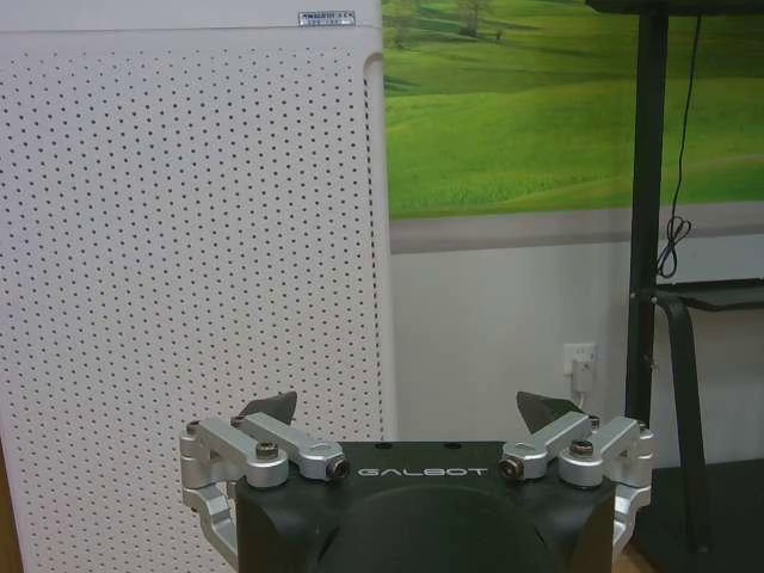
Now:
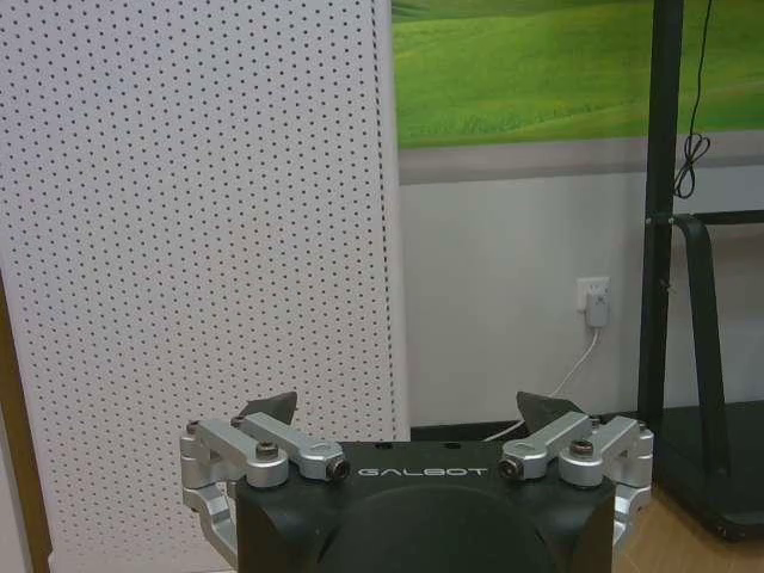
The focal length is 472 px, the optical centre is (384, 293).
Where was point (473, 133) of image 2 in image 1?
[463, 204]
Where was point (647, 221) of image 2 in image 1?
[631, 295]
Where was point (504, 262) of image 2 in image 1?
[493, 328]
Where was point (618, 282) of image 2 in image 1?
[604, 347]
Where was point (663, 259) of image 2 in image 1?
[647, 333]
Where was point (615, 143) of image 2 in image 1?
[601, 214]
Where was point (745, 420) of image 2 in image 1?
[726, 486]
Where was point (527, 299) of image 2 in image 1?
[515, 363]
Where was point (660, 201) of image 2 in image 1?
[644, 277]
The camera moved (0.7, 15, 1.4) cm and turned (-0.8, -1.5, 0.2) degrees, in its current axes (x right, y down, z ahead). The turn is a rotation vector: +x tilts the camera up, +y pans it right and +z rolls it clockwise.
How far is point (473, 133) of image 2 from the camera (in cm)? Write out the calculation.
Same point in image 1: (463, 204)
Lens distortion: small
Corrected for the turn = (463, 204) rotated by (0.8, 1.5, -0.2) degrees = (476, 196)
Shift in y = 196 - 133 = 63 px
Pixels from centre = 196 - 293 = -97 px
Depth = (focal length * move down - pixels from centre * move ahead) / shift = (472 * 15 - (-97) * 1.4) / 63 = (7080 - (-135.8)) / 63 = 7215.8 / 63 = 114.5 cm
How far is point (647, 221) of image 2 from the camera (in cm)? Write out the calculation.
Same point in image 1: (631, 295)
Lens distortion: small
Corrected for the turn = (631, 295) rotated by (0.8, 1.5, -0.2) degrees = (647, 287)
Shift in y = 287 - 221 = 66 px
Pixels from centre = 287 - 293 = -6 px
Depth = (focal length * move down - pixels from centre * move ahead) / shift = (472 * 15 - (-6) * 1.4) / 66 = (7080 - (-8.4)) / 66 = 7088.4 / 66 = 107.4 cm
